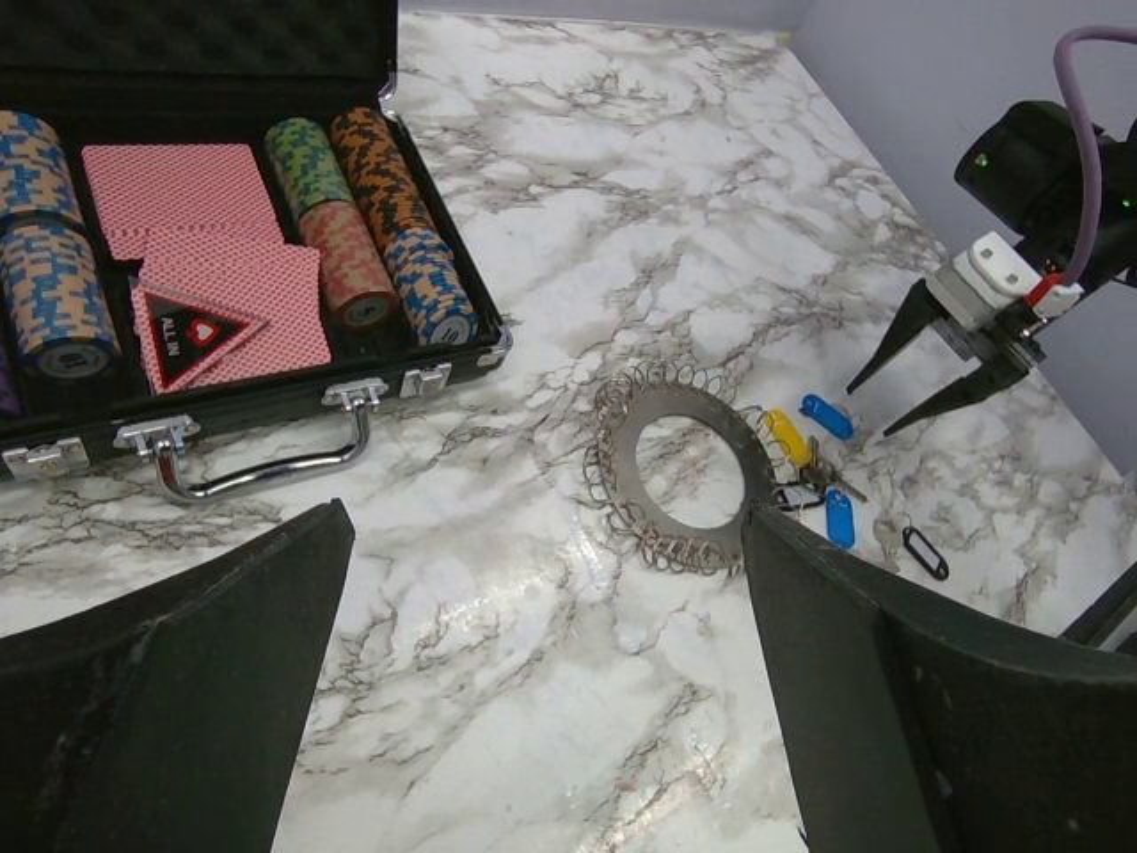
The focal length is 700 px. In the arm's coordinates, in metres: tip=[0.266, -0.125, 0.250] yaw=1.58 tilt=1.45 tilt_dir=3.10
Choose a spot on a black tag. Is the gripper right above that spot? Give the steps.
Black tag: pixel (190, 333)
Where the gripper would land: (376, 717)
Error right in the image: about -0.127 m
Error up in the image: about 0.177 m
Image right, in the arm's axes = (cos(yaw), sin(yaw)) = (cos(1.58), sin(1.58)) = (-0.009, 1.000)
Image up, in the arm's axes = (-sin(yaw), cos(yaw)) = (-1.000, -0.009)
Move = error right * image right + error up * image up = -0.127 * (-0.009, 1.000) + 0.177 * (-1.000, -0.009) = (-0.176, -0.129) m
Goal = tip + move = (0.266, -0.125) + (-0.176, -0.129) = (0.090, -0.254) m
Length of the move = sqrt((-0.176)^2 + (-0.129)^2) = 0.218 m
Lined up (within 0.02 m)? 0.218 >= 0.02, so no
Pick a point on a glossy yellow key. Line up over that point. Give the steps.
Glossy yellow key: pixel (787, 436)
Where the gripper would land: (376, 717)
Error right in the image: about 0.272 m
Error up in the image: about 0.217 m
Image right, in the arm's axes = (cos(yaw), sin(yaw)) = (cos(1.58), sin(1.58)) = (-0.009, 1.000)
Image up, in the arm's axes = (-sin(yaw), cos(yaw)) = (-1.000, -0.009)
Move = error right * image right + error up * image up = 0.272 * (-0.009, 1.000) + 0.217 * (-1.000, -0.009) = (-0.219, 0.270) m
Goal = tip + move = (0.266, -0.125) + (-0.219, 0.270) = (0.047, 0.145) m
Length of the move = sqrt((-0.219)^2 + 0.270^2) = 0.348 m
Lined up already (within 0.02 m)? 0.348 >= 0.02, so no
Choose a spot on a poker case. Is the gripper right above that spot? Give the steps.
Poker case: pixel (116, 71)
Where the gripper would land: (376, 717)
Error right in the image: about -0.207 m
Error up in the image: about 0.329 m
Image right, in the arm's axes = (cos(yaw), sin(yaw)) = (cos(1.58), sin(1.58)) = (-0.009, 1.000)
Image up, in the arm's axes = (-sin(yaw), cos(yaw)) = (-1.000, -0.009)
Move = error right * image right + error up * image up = -0.207 * (-0.009, 1.000) + 0.329 * (-1.000, -0.009) = (-0.327, -0.210) m
Goal = tip + move = (0.266, -0.125) + (-0.327, -0.210) = (-0.061, -0.335) m
Length of the move = sqrt((-0.327)^2 + (-0.210)^2) = 0.389 m
Lined up (within 0.02 m)? 0.389 >= 0.02, so no
